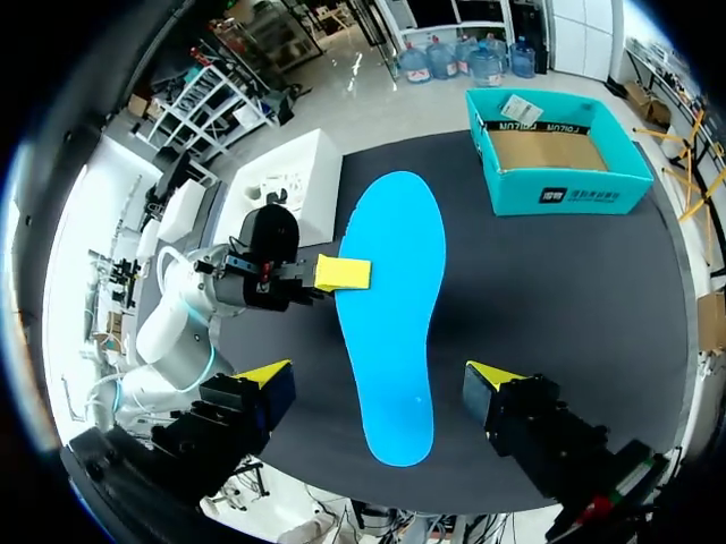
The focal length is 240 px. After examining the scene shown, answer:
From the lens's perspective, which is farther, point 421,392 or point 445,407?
point 445,407

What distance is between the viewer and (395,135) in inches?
66.65

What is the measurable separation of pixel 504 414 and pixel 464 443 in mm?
429

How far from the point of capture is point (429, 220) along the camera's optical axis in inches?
7.00

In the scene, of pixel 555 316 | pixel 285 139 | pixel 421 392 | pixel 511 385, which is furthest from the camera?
pixel 285 139

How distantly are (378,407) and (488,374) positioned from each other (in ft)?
0.369

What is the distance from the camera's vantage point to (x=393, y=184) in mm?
196

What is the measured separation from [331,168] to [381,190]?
492mm

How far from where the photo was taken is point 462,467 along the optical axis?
352mm

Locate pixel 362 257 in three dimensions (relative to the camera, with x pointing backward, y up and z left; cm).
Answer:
(-18.8, 1.7, 1.4)

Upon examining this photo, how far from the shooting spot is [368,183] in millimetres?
618

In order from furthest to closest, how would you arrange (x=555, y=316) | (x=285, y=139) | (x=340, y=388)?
(x=285, y=139), (x=340, y=388), (x=555, y=316)

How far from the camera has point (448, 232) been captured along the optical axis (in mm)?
501

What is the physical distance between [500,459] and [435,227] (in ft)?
1.560

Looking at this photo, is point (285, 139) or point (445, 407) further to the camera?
point (285, 139)

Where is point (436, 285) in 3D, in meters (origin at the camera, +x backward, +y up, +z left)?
(-0.165, -0.004, -0.040)

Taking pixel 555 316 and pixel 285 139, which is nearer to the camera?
pixel 555 316

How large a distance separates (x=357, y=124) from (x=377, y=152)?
1675 millimetres

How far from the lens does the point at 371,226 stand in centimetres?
19.2

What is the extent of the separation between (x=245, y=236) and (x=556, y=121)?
2.510 ft

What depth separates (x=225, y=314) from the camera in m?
0.252

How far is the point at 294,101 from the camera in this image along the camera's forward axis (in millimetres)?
2597

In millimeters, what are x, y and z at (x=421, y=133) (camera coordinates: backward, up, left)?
(-1610, 1151, -326)
